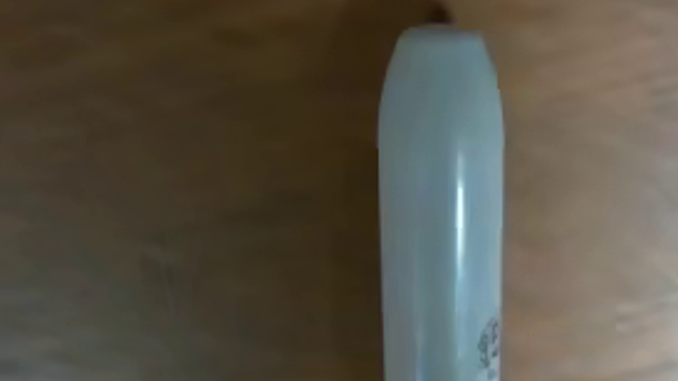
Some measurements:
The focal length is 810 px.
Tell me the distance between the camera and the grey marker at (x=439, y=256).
Approximately 70 millimetres.

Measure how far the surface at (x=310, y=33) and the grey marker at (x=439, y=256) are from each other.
Around 23 millimetres.

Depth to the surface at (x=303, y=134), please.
It's about 77 millimetres away.

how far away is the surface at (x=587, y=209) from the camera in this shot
That's 76 millimetres.

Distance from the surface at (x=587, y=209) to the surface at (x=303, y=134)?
Somewhere around 28 millimetres.

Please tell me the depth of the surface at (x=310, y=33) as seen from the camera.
74 millimetres or so.

